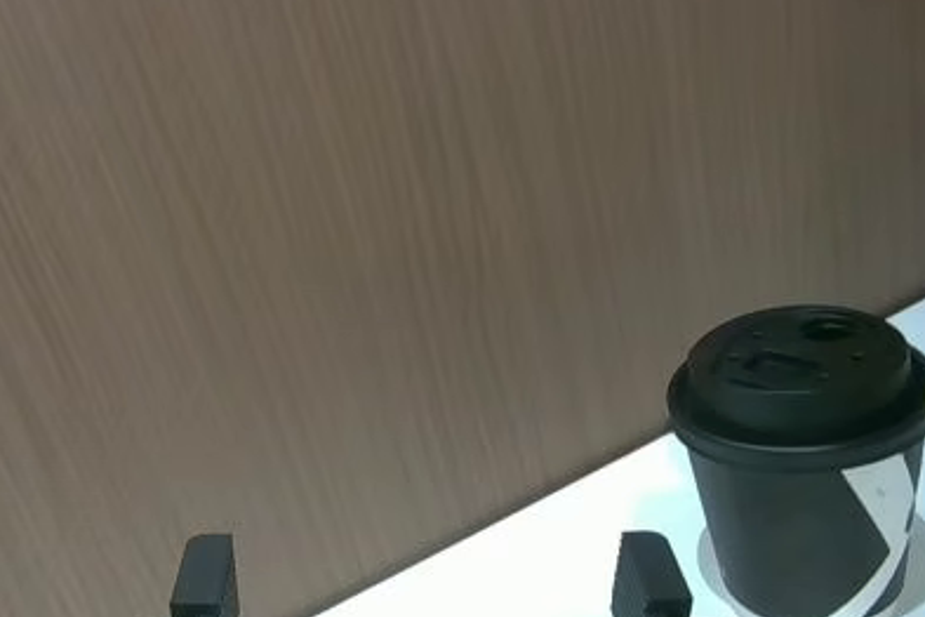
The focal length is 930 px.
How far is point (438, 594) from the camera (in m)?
0.426
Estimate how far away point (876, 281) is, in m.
0.536
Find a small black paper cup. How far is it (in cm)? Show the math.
Pixel: (806, 406)
Edges: (686, 444), (917, 491)
Size in pixels = sqrt((917 - 686)^2 + (491 - 444)^2) = 236 px
True size: about 7.8 cm
Depth = focal length * true size / size in pixels = 930 * 7.8 / 236 = 30.7 cm
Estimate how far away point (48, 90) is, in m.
0.325
